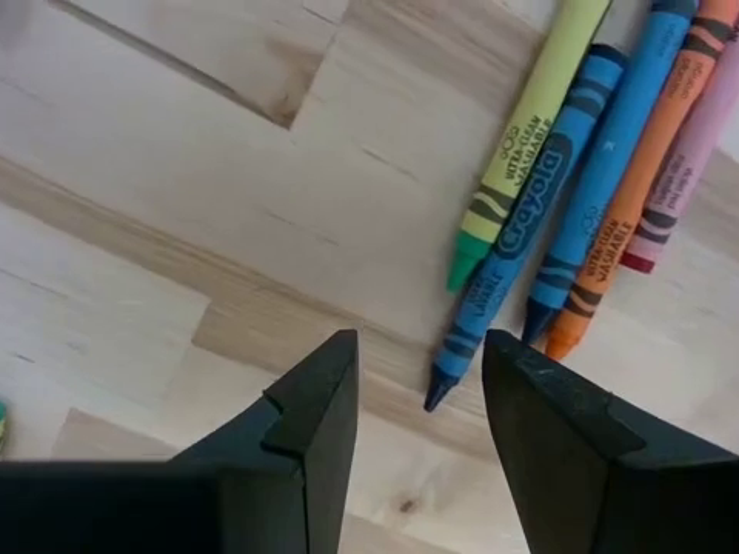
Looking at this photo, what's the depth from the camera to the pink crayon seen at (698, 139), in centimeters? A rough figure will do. 11 cm
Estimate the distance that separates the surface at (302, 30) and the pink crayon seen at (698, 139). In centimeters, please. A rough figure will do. 9 cm
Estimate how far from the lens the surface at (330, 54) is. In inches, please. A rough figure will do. 4 in
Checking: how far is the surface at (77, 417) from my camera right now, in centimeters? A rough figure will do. 13 cm
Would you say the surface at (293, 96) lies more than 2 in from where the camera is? Yes
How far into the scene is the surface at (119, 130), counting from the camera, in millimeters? 107 mm
